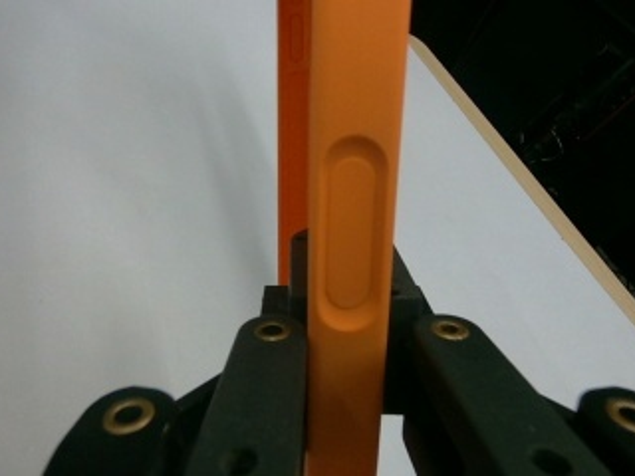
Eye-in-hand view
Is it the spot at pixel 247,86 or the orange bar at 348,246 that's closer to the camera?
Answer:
orange bar at 348,246
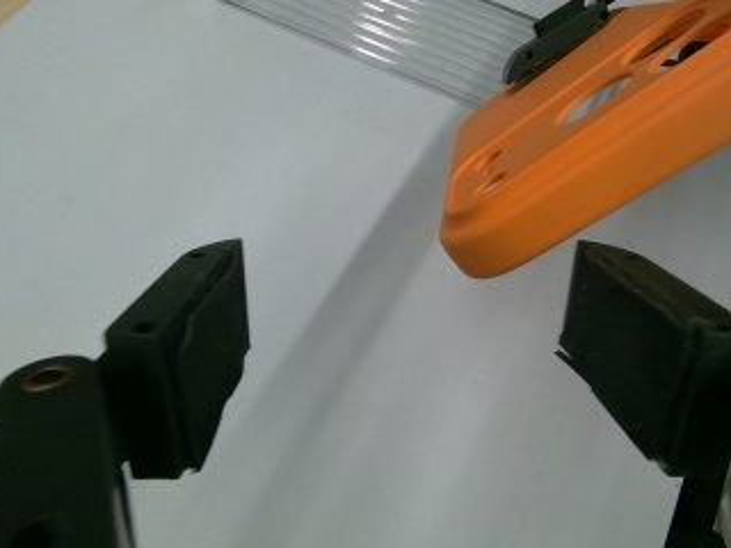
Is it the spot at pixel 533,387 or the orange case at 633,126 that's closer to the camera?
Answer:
orange case at 633,126
